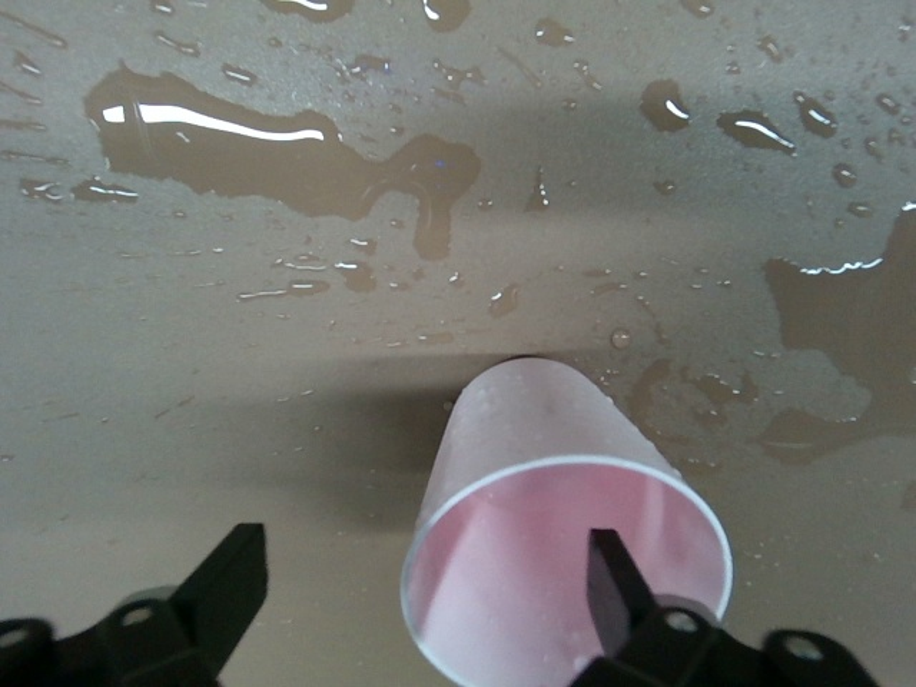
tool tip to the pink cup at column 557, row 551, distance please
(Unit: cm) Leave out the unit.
4.8
